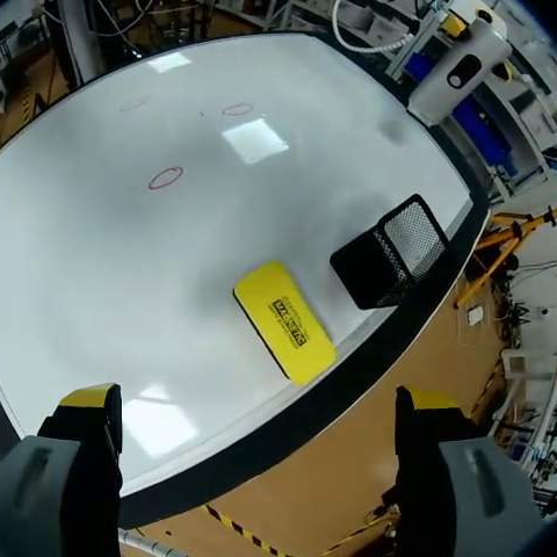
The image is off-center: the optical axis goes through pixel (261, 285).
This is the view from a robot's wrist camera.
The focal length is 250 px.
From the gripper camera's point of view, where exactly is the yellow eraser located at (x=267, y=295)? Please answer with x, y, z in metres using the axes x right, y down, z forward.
(0.007, 0.010, 0.212)
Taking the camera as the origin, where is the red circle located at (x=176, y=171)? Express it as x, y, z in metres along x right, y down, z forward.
(-0.093, -0.128, 0.245)
